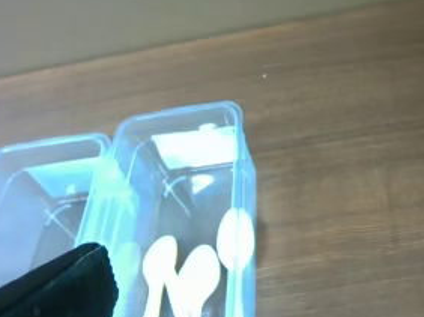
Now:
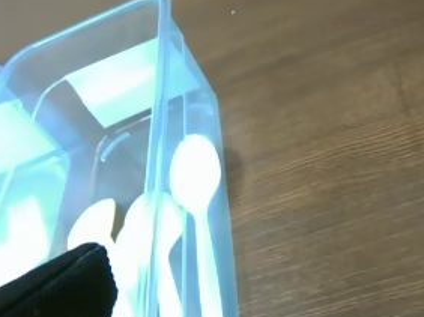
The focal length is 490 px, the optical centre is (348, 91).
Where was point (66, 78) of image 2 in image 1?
[152, 138]
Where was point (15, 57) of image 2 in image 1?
[121, 127]
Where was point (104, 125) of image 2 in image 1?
[169, 167]
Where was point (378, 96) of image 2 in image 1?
[373, 192]
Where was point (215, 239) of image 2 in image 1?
[259, 281]
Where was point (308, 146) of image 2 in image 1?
[323, 222]
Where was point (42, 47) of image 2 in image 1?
[141, 120]
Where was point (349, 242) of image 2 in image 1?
[347, 301]
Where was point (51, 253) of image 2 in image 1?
[138, 268]
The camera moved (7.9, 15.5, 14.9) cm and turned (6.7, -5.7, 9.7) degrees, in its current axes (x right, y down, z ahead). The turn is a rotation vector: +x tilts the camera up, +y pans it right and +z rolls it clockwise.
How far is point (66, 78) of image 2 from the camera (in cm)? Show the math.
Same point in image 1: (152, 138)
Lens distortion: small
Corrected for the turn = (152, 138) rotated by (-6.7, 5.7, -9.7) degrees = (218, 222)
Disparity in x = 218 - 66 = 152 px
Pixels from centre = 218 - 348 = -130 px
Depth = (focal length · move right - pixels from centre · move ahead) / disparity = (490 · 7.9 - (-130) · 14.9) / 152 = (3871 - (-1937)) / 152 = 5808 / 152 = 38.2 cm
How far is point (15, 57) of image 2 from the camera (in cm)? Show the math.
Same point in image 1: (121, 127)
Lens distortion: too large to triangulate
Depth by eye ≈ 35.6 cm
